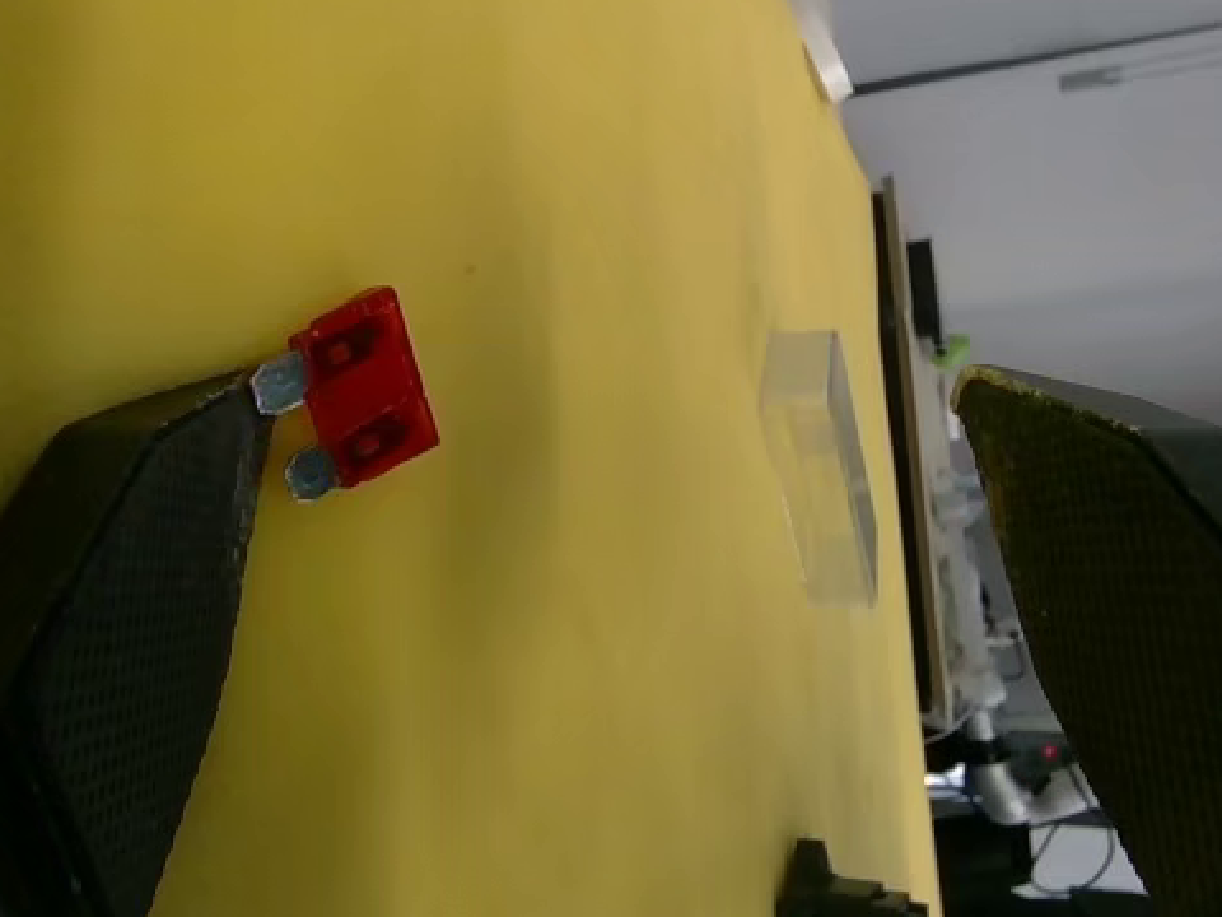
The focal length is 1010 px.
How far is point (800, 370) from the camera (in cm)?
30.9
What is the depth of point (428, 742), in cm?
11.9
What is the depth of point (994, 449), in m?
0.094
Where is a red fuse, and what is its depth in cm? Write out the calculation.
Position in the image: (362, 388)
Opposite edges: (316, 322), (376, 474)
Size in pixels = √((376 − 316)² + (474 − 322)²) = 163 px
Real size ≈ 1.7 cm
Distance = focal length × real size / size in pixels = 1010 × 1.7 / 163 = 10.5 cm
